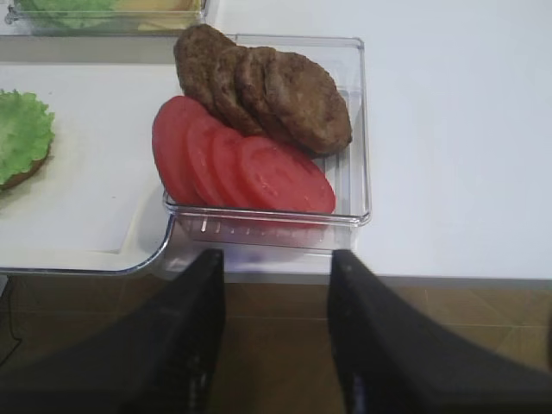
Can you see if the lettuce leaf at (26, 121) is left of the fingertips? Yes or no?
Yes.
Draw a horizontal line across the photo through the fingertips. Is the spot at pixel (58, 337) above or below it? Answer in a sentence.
In the photo, the spot at pixel (58, 337) is below the fingertips.
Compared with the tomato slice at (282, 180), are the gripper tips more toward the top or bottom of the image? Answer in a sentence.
The gripper tips are nearer the bottom of the image than the tomato slice at (282, 180).
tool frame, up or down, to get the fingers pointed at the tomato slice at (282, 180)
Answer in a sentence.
Go down.
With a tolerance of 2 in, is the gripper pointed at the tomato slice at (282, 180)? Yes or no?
Yes.
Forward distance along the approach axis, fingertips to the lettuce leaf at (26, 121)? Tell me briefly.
About 9.7 in.
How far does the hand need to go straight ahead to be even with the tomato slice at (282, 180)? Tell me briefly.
Something like 6.9 in.
